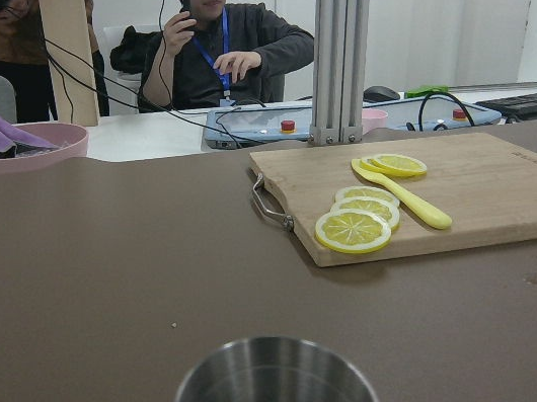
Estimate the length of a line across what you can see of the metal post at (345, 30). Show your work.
Physical size ≈ 6.4 cm
Endpoints: (316, 29), (366, 31)
Size in pixels = √((366 - 316)² + (31 - 29)²) = 50 px
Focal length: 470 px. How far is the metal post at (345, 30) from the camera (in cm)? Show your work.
Depth = focal length · physical size / size in pixels = 470 · 6.4 / 50 = 60.2 cm
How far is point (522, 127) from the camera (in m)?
0.709
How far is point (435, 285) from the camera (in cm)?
34.5
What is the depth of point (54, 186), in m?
0.541
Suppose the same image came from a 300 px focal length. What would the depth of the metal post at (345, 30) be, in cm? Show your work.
Depth = focal length · physical size / size in pixels = 300 · 6.4 / 50 = 38.4 cm
